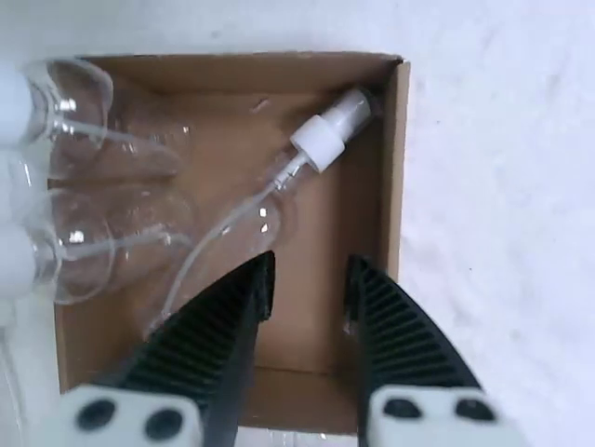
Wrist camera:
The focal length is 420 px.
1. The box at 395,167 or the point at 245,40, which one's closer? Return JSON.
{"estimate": "box at 395,167"}
